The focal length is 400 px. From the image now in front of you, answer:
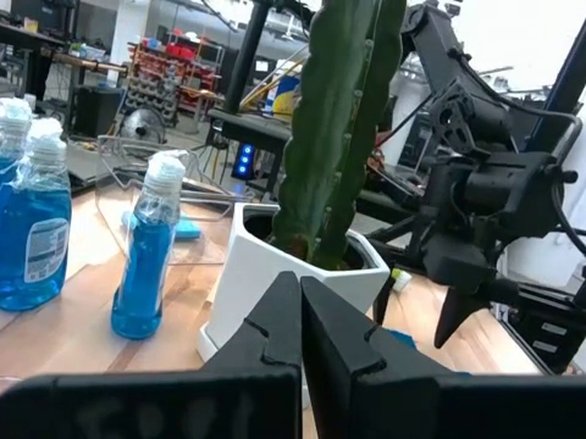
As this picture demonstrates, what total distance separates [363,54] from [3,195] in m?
0.348

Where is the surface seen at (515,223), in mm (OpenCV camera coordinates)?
(199, 4, 366)

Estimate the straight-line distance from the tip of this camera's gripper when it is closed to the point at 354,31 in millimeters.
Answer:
215

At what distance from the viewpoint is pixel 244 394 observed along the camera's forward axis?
0.116 feet

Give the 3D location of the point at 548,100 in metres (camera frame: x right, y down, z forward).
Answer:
(0.438, -0.204, 0.705)

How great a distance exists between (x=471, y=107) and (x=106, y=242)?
459 mm

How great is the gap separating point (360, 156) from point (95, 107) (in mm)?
4056

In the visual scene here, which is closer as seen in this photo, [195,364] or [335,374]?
[335,374]

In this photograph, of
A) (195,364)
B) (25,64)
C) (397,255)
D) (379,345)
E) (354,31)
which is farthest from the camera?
(25,64)

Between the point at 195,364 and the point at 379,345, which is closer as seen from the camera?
the point at 379,345

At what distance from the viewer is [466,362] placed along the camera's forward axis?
0.543 metres

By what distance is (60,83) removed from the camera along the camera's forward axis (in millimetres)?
3903

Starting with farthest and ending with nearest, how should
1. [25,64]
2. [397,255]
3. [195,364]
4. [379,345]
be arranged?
1. [25,64]
2. [397,255]
3. [195,364]
4. [379,345]

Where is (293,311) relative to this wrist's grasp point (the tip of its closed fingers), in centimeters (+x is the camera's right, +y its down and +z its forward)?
(-0.3, -0.1, -2.9)

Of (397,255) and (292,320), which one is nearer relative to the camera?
(292,320)

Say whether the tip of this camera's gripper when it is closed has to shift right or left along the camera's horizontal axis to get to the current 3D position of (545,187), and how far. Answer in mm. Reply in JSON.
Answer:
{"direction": "right", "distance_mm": 218}

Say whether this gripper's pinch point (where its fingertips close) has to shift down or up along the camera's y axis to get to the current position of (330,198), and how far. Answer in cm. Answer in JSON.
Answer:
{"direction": "up", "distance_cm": 3.6}

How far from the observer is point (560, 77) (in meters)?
0.701

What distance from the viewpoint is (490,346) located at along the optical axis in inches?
24.08

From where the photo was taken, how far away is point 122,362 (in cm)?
32.7

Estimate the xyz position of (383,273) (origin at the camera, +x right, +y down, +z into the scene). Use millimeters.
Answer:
(66, 40, 296)

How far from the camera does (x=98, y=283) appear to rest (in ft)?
1.378

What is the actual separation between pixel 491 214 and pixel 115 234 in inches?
18.01

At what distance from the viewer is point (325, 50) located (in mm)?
273

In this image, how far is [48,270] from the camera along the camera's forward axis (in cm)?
34.7

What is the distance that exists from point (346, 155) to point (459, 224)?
198 millimetres

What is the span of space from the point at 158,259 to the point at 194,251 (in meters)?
0.217
